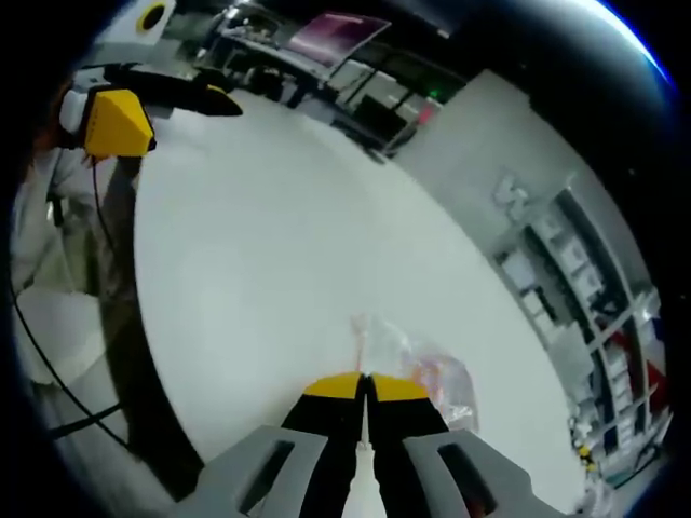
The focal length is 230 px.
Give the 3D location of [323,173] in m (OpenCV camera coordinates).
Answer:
(-0.054, -0.140, 0.313)

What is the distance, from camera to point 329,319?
143 millimetres

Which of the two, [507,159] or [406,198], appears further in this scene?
[507,159]

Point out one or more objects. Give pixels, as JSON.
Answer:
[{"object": "small clear resealable bag", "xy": [416, 367]}]

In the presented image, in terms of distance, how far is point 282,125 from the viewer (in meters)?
0.36

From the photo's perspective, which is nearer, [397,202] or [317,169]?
[317,169]

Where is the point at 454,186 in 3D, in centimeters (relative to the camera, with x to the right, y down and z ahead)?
(115.2, -101.9, 252.3)

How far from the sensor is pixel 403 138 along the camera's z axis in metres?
2.58

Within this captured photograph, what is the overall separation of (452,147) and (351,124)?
129.7 cm

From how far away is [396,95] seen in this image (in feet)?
10.26

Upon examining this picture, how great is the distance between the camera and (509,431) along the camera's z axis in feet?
0.61

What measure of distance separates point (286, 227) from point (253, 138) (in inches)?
7.03

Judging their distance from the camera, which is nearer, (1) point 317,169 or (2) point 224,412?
(2) point 224,412

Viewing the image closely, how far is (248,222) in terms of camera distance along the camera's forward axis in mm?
149

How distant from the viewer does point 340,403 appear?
77 mm

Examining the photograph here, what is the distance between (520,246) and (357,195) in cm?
268.8

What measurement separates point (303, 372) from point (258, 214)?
12.1 cm

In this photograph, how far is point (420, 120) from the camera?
234.1cm
